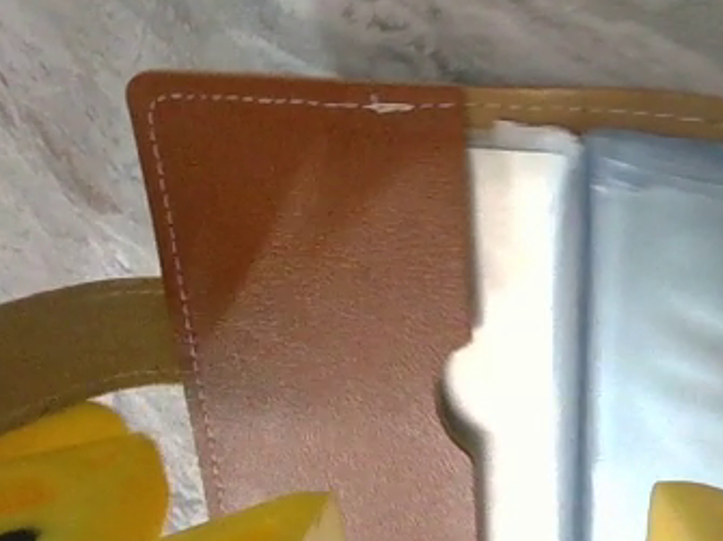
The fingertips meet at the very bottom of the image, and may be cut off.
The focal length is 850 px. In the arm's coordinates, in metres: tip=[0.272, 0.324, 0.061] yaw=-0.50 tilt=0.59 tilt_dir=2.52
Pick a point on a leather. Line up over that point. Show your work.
Leather: pixel (307, 201)
Going straight down, the gripper lands at: (625, 381)
Offset right in the picture ≈ -0.052 m
Offset up in the picture ≈ 0.020 m
Picture right, in the arm's axes = (cos(yaw), sin(yaw)) = (cos(-0.50), sin(-0.50)) = (0.878, -0.479)
Picture up, in the arm's axes = (-sin(yaw), cos(yaw)) = (0.479, 0.878)
Move = offset right × picture right + offset up × picture up = -0.052 × (0.878, -0.479) + 0.020 × (0.479, 0.878) = (-0.036, 0.042) m
New position = tip + move = (0.272, 0.324) + (-0.036, 0.042) = (0.236, 0.366) m
Distance to move = √((-0.036)² + 0.042²) = 0.055 m
Lined up already (within 0.02 m)? 0.055 ≥ 0.02, so no
